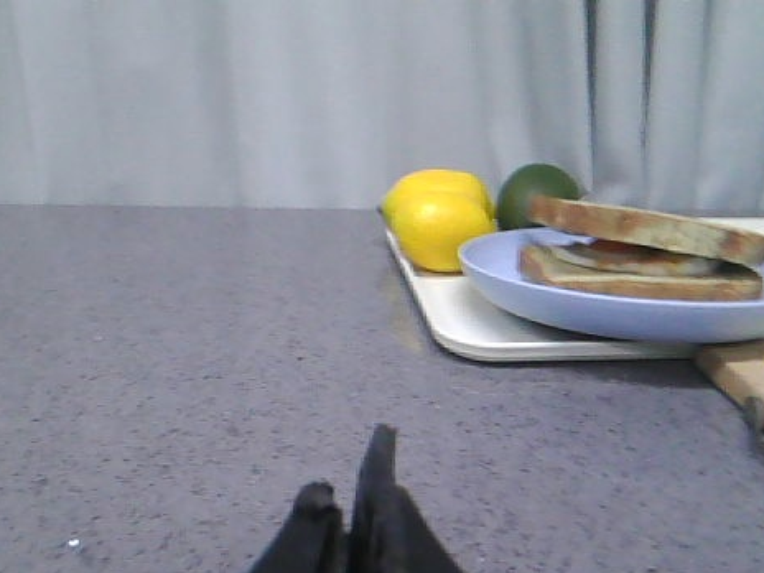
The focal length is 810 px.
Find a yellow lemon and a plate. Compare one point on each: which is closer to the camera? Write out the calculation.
Yellow lemon: at (432, 223), depth: about 57.4 cm
Plate: at (644, 325), depth: about 43.0 cm
Compare the depths: 43.0 < 57.4
Closer to the camera: plate
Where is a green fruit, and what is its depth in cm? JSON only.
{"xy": [534, 180], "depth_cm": 63.4}
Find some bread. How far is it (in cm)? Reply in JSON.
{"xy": [636, 226], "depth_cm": 48.2}
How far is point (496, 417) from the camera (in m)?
0.41
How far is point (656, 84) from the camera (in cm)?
76.1
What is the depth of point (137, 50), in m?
0.70
